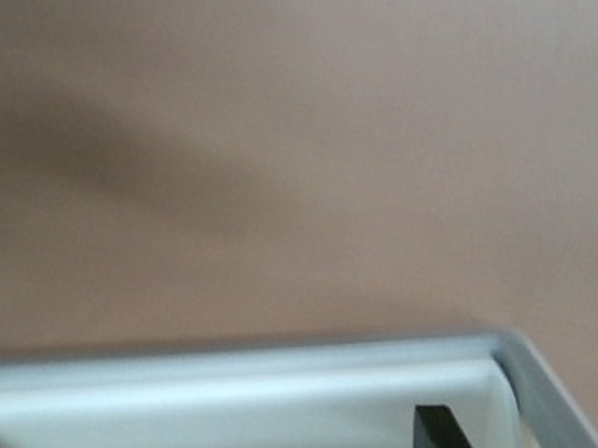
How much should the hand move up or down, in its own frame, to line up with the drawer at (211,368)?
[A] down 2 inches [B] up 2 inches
A
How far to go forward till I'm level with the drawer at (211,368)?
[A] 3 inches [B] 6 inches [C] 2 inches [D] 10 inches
B
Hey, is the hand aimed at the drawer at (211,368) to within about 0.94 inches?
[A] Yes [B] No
B
